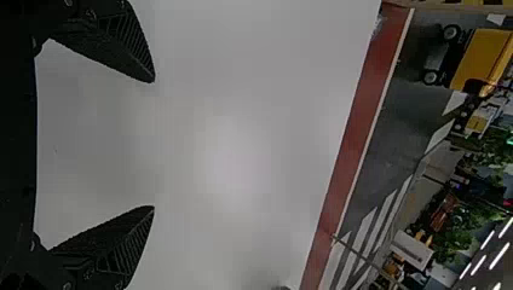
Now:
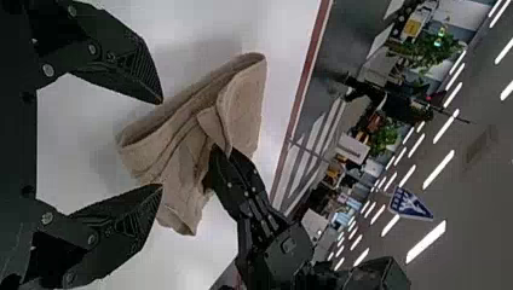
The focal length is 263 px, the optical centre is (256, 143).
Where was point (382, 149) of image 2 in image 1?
[452, 254]
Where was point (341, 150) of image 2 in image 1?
[398, 249]
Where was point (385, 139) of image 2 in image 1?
[454, 242]
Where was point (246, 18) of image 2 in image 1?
[246, 225]
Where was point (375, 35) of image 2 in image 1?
[434, 131]
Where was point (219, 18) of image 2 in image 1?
[220, 236]
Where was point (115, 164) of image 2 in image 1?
out of view
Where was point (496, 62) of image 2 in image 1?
out of view
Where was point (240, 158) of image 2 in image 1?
out of view
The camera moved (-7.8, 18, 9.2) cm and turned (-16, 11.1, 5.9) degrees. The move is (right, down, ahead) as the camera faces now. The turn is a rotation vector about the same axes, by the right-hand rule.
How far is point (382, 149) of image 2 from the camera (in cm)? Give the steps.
In image 1: (452, 254)
Lens distortion: small
With the camera's turn undone = (452, 254) rotated by (16, -11.1, -5.9) degrees = (378, 153)
Parallax in x = 378 - 382 = -4 px, too small to triangulate
Estimated depth ~ 965.7 cm
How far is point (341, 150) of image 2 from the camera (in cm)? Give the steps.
In image 1: (398, 249)
Lens distortion: small
With the camera's turn undone = (398, 249) rotated by (16, -11.1, -5.9) degrees = (337, 155)
Parallax in y = 155 - 150 = 5 px, too small to triangulate
Estimated depth ~ 785.8 cm
